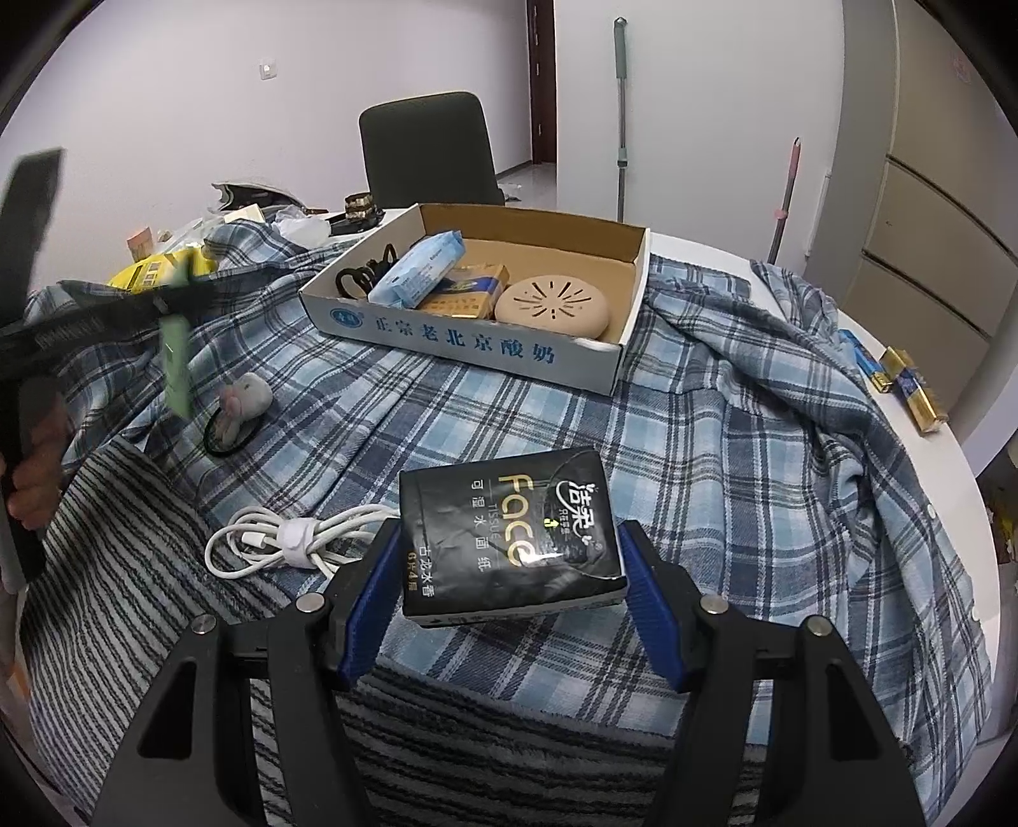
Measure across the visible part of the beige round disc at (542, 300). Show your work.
Physical size ≈ 7.7 cm
Edges: (503, 292), (609, 314)
Size in the image = √((609 - 503)² + (314 - 292)²) = 108 px
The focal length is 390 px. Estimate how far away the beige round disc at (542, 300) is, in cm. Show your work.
Depth = focal length · physical size / size in the image = 390 · 7.7 / 108 = 27.8 cm
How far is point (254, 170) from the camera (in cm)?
122.3
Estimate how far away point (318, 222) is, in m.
0.416
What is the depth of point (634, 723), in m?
0.113
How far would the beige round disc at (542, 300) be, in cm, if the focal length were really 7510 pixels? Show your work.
Depth = focal length · physical size / size in the image = 7510 · 7.7 / 108 = 535.4 cm
